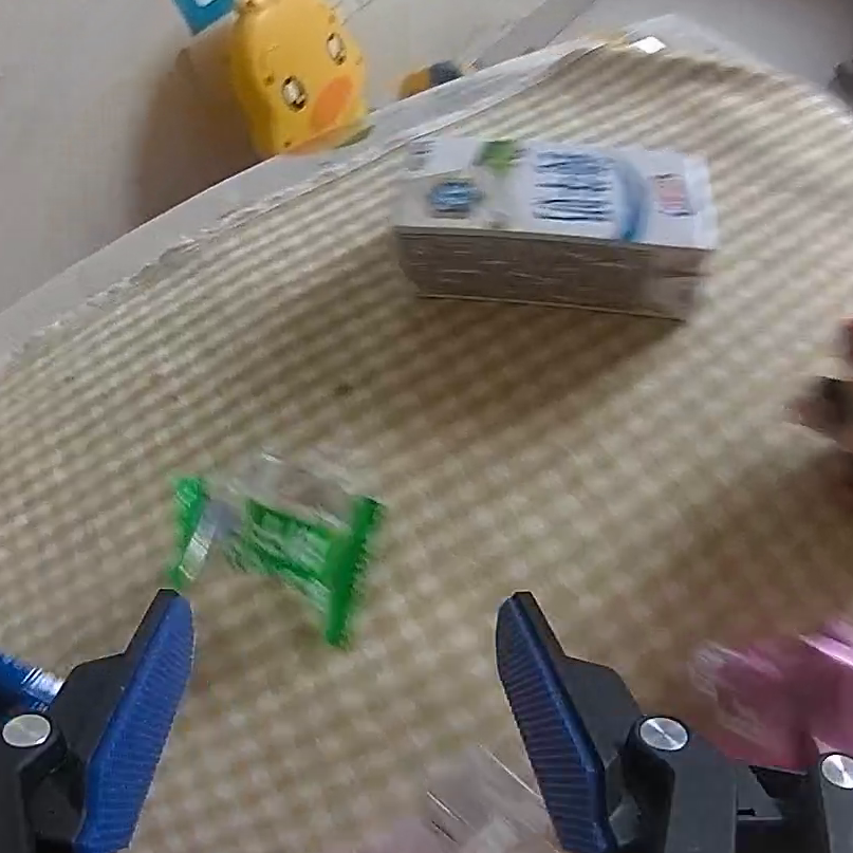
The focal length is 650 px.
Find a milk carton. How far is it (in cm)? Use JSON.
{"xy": [554, 229], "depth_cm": 19.3}
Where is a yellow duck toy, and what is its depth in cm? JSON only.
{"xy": [294, 67], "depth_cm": 57.6}
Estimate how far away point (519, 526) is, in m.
0.19
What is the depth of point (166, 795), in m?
0.18
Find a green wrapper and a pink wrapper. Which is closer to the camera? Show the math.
Green wrapper: at (283, 533), depth ≈ 17.2 cm
Pink wrapper: at (819, 696), depth ≈ 11.8 cm
Comparison: 11.8 < 17.2
Closer to the camera: pink wrapper
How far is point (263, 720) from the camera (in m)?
0.18
